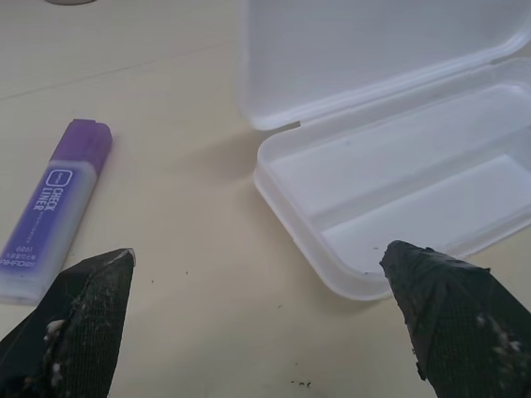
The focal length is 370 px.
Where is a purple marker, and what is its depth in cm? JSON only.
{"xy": [29, 263], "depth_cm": 15.6}
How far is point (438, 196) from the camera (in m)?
0.19
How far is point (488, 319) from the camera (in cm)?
6.4
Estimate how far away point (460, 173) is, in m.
0.20
